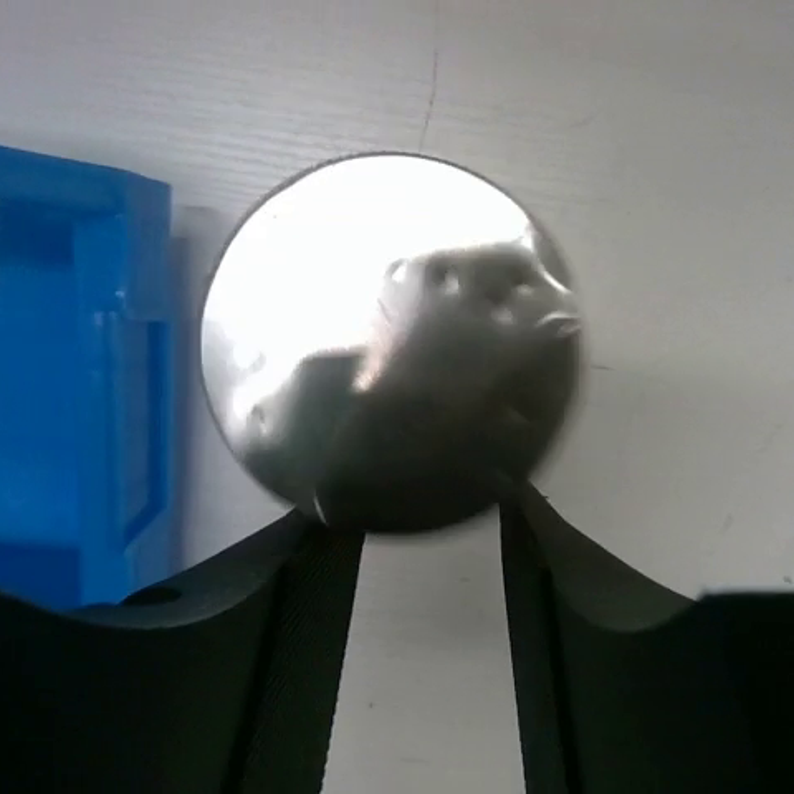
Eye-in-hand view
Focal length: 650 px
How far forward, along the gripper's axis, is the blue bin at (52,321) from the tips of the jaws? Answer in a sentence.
Moving straight along its axis, the tool tip reaches the level of the blue bin at (52,321) after 9.2 cm.
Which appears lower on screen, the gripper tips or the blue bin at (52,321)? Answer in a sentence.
In the camera image, the gripper tips appear lower than the blue bin at (52,321).
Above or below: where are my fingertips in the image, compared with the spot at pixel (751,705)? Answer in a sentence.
The fingertips appear above the spot at pixel (751,705) in the image.
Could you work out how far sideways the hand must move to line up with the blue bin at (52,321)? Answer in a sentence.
Centering the tool tip on the blue bin at (52,321) calls for a sideways translation of 14.5 cm to the left.
